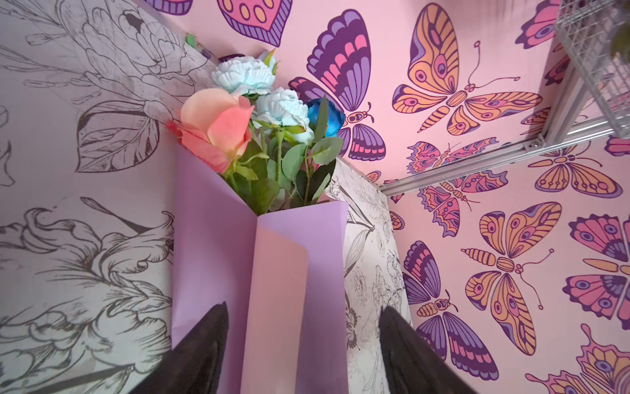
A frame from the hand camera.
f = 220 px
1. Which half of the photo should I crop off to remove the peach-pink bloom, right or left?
left
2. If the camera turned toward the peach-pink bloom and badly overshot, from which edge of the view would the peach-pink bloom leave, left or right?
right
